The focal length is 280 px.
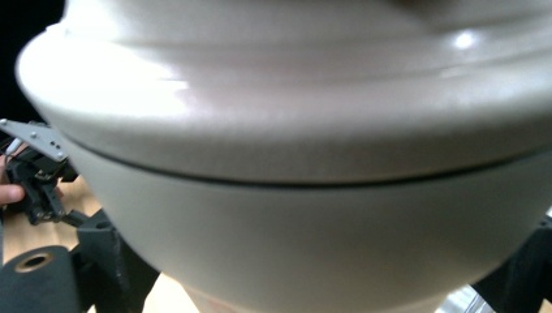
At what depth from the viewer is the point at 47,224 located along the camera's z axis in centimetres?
39.4

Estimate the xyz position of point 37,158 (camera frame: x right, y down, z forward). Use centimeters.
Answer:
(-30.7, 0.3, 36.1)

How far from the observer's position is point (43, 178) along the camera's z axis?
362 mm

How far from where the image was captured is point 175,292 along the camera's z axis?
1.053 ft

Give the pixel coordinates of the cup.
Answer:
(300, 196)

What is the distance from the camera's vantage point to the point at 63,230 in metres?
0.387

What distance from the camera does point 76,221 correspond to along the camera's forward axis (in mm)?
374

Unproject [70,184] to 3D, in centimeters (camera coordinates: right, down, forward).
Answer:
(-33.6, 4.7, 46.1)

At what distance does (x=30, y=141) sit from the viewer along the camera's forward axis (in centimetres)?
34.2

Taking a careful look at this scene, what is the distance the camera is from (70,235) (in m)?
0.381

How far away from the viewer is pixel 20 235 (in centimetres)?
37.8

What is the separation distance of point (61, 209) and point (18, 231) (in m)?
0.084
